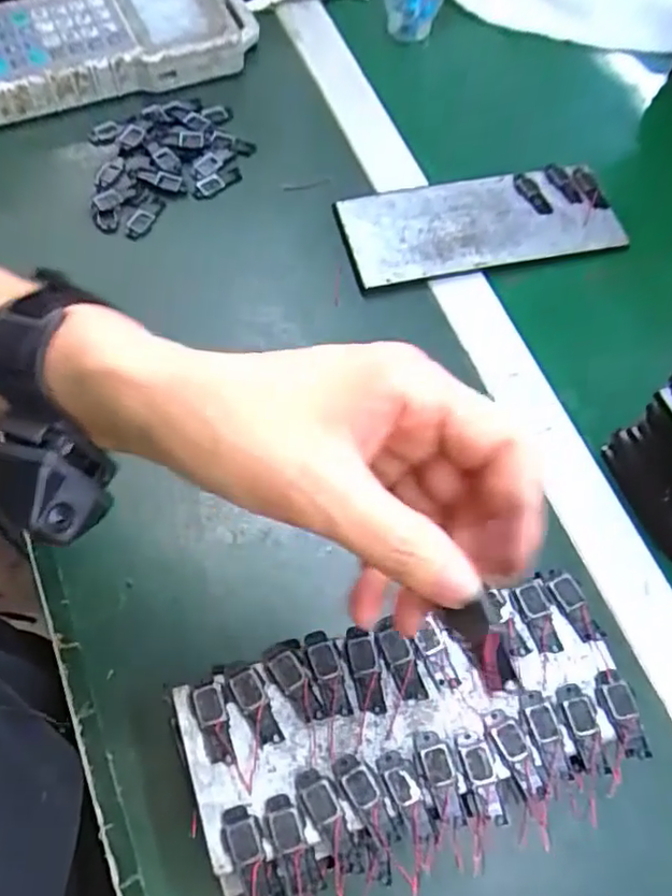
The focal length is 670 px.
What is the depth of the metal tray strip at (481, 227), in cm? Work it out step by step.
Edge pixels: (346, 246), (607, 201)
Actual size ~ 19.1 cm
Apparent size = sqrt((607 - 346)**2 + (246 - 201)**2) = 265 px
Distance from the camera = focal length * actual size / apparent size = 670 * 19.1 / 265 = 48.3 cm
